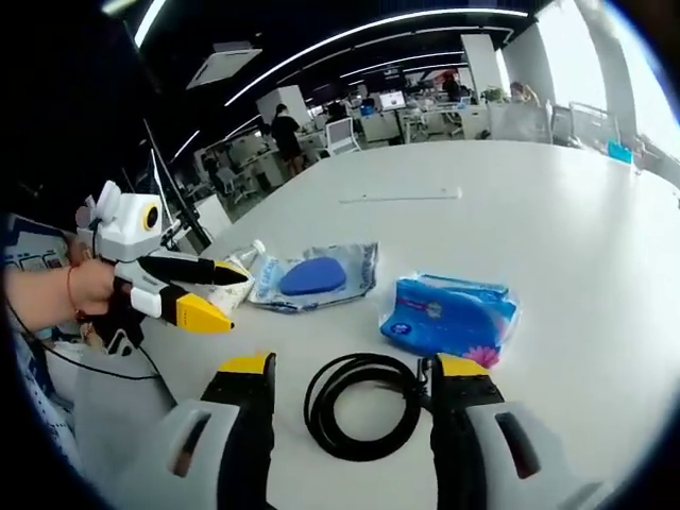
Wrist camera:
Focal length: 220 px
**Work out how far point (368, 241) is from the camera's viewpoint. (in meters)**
roughly 0.393 meters

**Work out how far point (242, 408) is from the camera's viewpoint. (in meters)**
roughly 0.062 meters

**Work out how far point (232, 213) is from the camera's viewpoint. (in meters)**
roughly 3.885 meters

